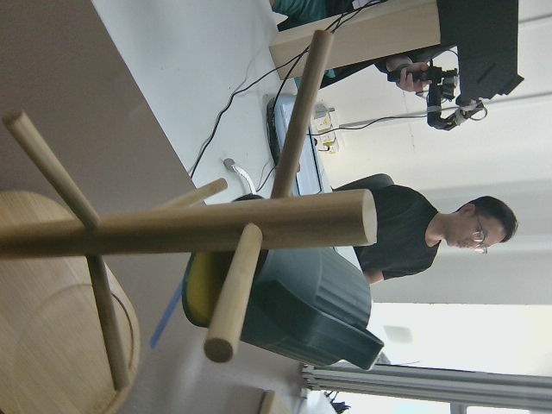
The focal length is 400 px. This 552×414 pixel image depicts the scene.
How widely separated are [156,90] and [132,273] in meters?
0.302

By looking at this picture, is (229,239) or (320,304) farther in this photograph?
(320,304)

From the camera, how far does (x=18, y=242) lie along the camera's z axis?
0.876 ft

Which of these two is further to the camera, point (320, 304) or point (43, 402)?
point (43, 402)

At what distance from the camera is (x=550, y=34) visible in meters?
1.970

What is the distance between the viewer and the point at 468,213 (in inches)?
60.43

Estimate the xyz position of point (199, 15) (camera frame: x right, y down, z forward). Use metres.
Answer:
(-0.138, -0.349, 0.720)

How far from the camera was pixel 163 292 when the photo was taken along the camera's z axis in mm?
464

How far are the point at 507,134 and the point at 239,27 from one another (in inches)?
81.09

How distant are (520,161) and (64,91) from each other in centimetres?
265.1

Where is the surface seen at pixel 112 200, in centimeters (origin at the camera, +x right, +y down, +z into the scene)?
(-17.3, -0.9, 42.4)

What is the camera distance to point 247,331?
21.6 centimetres

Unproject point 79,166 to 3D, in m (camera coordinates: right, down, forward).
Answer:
(-0.194, -0.043, 0.396)

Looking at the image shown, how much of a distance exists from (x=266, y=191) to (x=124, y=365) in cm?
71.6

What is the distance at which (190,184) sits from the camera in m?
0.528

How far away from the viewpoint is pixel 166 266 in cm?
47.4

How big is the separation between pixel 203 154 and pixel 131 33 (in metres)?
0.232

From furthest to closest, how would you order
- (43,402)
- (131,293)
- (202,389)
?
(202,389)
(131,293)
(43,402)

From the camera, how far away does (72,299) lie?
34.9cm

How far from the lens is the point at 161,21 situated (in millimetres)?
607

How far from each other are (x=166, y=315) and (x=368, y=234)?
0.352m

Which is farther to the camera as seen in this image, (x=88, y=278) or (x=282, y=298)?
(x=88, y=278)

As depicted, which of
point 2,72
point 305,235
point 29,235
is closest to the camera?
point 305,235
